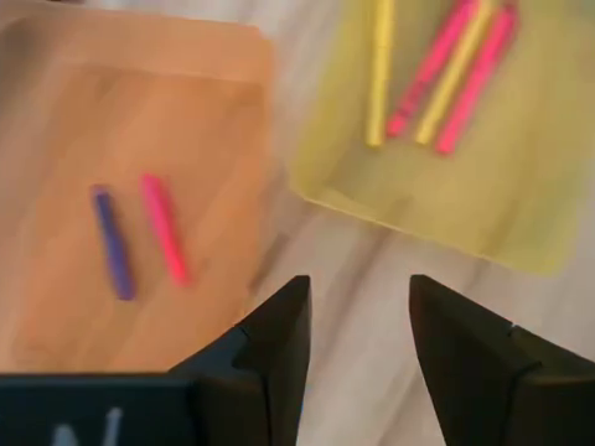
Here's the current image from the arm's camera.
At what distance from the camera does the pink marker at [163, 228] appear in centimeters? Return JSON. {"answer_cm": 30.3}
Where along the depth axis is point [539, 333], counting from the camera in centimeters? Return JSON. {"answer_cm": 30.5}
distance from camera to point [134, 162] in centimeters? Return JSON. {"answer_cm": 31.7}
